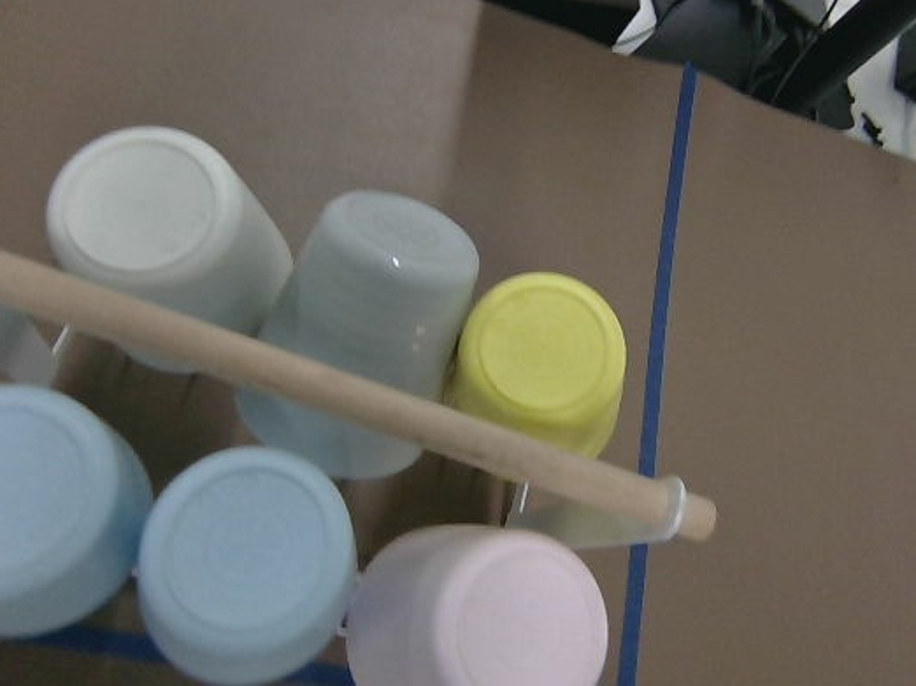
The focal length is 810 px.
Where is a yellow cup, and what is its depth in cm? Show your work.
Position in the image: (543, 353)
Opposite edges: (464, 326), (621, 382)
Size in pixels = sqrt((621 - 464)**2 + (382 - 326)**2) = 167 px
Real size ~ 5.6 cm
Distance = focal length * real size / size in pixels = 810 * 5.6 / 167 = 27.2 cm
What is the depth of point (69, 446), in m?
0.222
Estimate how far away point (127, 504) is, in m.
0.232
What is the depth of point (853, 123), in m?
0.732
